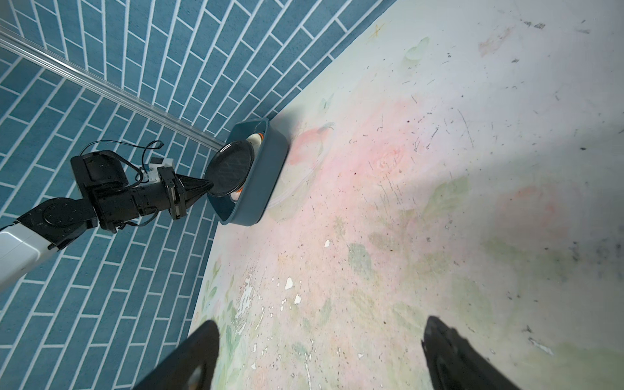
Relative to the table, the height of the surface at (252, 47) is 14.1 centimetres.
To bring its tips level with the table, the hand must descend 15.4 centimetres.
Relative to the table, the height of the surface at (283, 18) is 12.1 centimetres.
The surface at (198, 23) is 25.3 centimetres above the table.
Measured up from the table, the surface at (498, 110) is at 0.0 centimetres.
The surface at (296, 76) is 2.1 centimetres above the table.
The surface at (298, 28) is 8.8 centimetres above the table.
